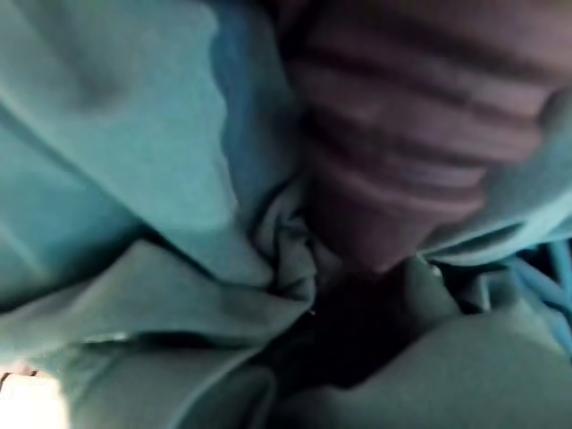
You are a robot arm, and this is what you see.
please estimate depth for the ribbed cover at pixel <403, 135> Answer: I'd estimate 6.3 centimetres.
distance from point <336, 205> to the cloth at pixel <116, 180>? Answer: Close to 5.7 centimetres.
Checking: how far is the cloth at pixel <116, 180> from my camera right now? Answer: 6.7 centimetres, roughly.
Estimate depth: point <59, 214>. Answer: I'd estimate 6.7 centimetres.
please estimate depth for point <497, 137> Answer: Approximately 6.3 centimetres.
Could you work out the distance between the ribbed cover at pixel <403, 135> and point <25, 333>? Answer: The distance is about 10.0 centimetres.
